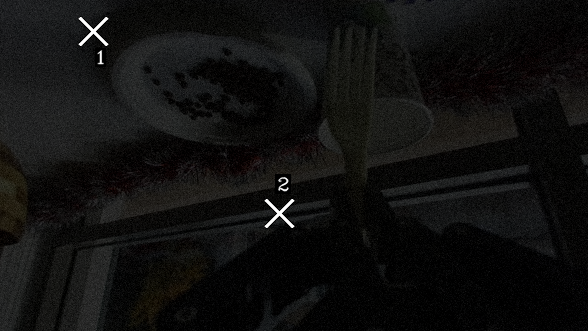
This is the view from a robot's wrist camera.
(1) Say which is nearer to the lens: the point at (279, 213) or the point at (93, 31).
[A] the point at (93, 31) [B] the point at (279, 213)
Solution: [A] the point at (93, 31)
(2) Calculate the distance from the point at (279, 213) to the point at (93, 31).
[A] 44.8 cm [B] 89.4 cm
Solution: [A] 44.8 cm
